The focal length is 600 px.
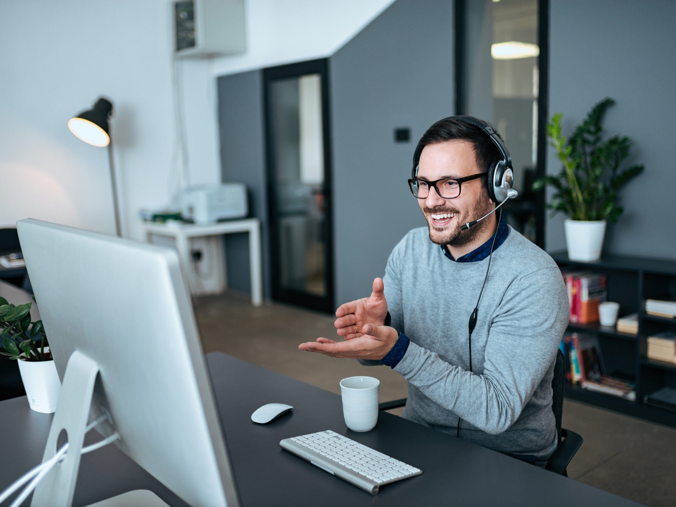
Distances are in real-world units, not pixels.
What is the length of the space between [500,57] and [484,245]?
2468 millimetres

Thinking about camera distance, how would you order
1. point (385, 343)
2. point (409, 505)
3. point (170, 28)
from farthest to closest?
point (170, 28) → point (385, 343) → point (409, 505)

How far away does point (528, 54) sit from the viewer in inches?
132

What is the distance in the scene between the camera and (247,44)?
5239 millimetres

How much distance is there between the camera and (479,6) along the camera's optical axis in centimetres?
362

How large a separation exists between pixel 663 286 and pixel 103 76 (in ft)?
14.3

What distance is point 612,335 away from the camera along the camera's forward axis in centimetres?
301

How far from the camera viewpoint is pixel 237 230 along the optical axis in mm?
5139

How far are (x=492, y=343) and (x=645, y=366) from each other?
191cm

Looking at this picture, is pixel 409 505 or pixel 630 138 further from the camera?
pixel 630 138

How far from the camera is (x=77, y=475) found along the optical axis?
3.23ft

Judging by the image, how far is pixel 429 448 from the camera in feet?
3.68

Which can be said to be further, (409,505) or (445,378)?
(445,378)

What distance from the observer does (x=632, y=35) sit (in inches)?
113

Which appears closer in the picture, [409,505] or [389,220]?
[409,505]

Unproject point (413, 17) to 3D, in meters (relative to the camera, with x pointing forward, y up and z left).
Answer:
(3.89, 1.53, -0.49)

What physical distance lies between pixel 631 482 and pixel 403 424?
1513 millimetres

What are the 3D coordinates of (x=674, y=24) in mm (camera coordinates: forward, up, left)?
(2725, 1046, -1538)

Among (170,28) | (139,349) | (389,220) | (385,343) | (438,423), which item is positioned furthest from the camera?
(170,28)

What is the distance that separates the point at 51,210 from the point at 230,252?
1.64m

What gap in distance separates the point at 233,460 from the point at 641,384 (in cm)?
237

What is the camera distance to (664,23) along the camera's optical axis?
275 cm

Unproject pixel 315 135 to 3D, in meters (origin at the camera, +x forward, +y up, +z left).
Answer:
(4.85, 0.95, 0.18)
